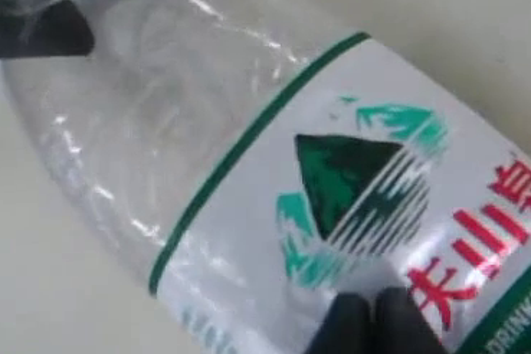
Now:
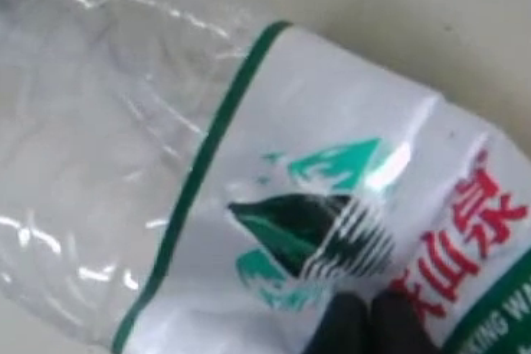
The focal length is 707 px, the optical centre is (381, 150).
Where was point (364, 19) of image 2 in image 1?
[432, 52]
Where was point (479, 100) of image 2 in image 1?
[516, 117]
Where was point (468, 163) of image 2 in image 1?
[508, 157]
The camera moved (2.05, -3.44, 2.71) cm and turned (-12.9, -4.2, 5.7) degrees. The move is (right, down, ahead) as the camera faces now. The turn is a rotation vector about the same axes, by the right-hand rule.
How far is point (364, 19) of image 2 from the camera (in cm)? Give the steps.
Same point in image 1: (432, 52)
Lens distortion: small
Corrected for the turn = (432, 52) rotated by (12.9, 4.2, -5.7) degrees = (470, -127)
Parallax in y = -127 - 19 = -146 px
Pixels from centre = -127 - 150 = -277 px
Depth = (focal length · move down - pixels from centre · move ahead) / parallax = (707 · (-3.44) - (-277) · 2.71) / (-146) = (-2432.08 - (-750.67)) / (-146) = -1681.41 / (-146) = 11.5 cm
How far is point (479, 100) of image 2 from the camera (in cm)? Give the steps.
Same point in image 1: (516, 117)
Lens distortion: small
Corrected for the turn = (516, 117) rotated by (12.9, 4.2, -5.7) degrees = (565, -66)
Parallax in y = -66 - 100 = -166 px
Pixels from centre = -66 - 150 = -216 px
Depth = (focal length · move down - pixels from centre · move ahead) / parallax = (707 · (-3.44) - (-216) · 2.71) / (-166) = (-2432.08 - (-585.36)) / (-166) = -1846.72 / (-166) = 11.1 cm
